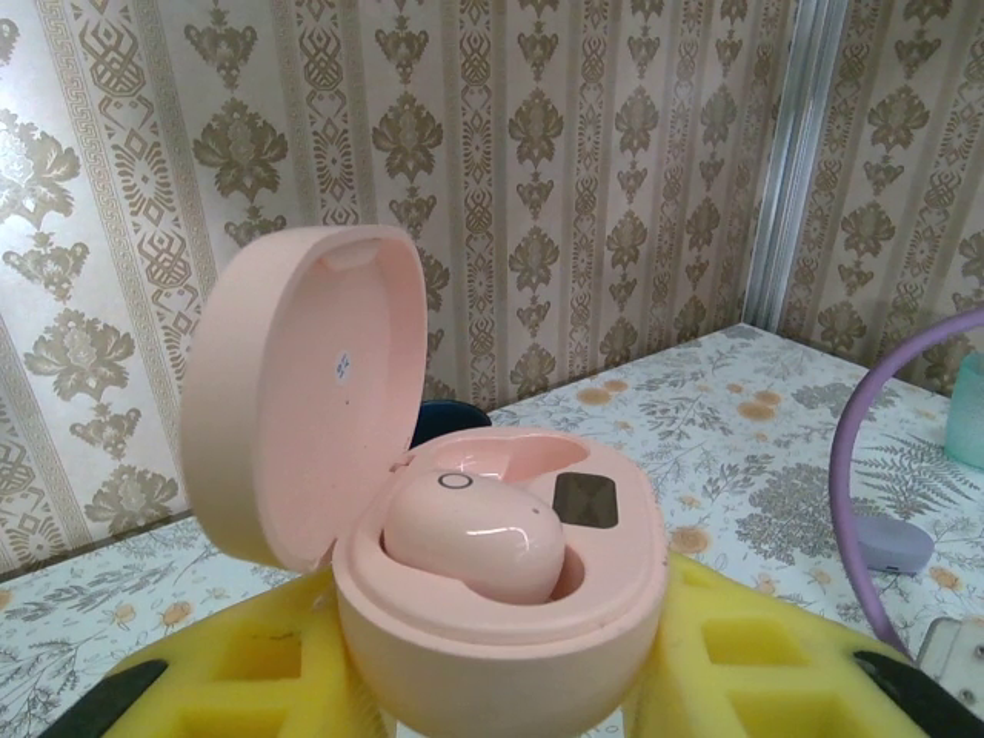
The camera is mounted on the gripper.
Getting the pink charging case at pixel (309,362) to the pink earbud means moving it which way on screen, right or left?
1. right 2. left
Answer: 1
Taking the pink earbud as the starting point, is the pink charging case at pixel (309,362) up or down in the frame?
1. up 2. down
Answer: 1
